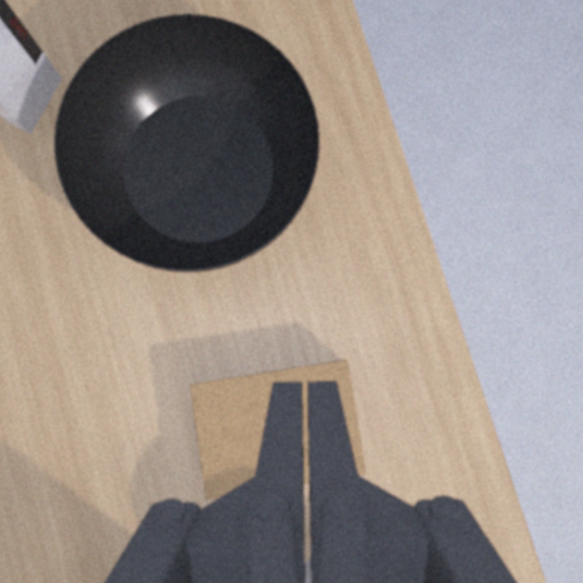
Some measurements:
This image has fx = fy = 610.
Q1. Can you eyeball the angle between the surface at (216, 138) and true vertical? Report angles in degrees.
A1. 90

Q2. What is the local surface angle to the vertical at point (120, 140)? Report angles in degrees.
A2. 49

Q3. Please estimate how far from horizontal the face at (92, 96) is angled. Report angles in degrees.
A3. 66

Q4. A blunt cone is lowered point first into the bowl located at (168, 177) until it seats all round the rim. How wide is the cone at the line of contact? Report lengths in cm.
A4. 17.3

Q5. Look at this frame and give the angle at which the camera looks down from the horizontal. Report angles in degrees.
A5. 82

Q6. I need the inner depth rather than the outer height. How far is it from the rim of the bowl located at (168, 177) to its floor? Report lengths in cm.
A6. 5.4

